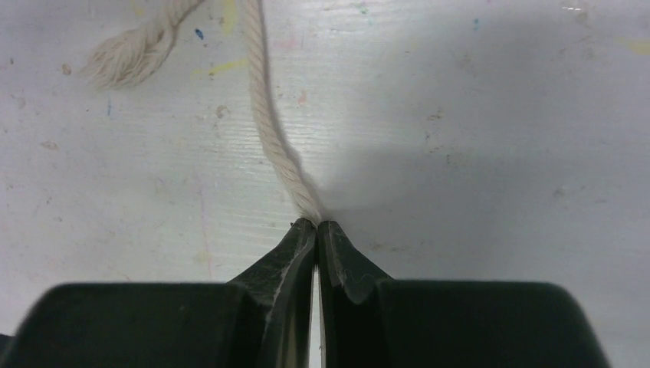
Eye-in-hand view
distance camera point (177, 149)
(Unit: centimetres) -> About 15.3cm.
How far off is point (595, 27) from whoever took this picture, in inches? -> About 4.0in.
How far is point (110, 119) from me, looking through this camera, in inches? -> About 6.1in.
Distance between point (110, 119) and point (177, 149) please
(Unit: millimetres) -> About 36mm.
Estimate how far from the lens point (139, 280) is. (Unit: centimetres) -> About 20.0cm.
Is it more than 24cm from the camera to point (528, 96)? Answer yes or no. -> No.
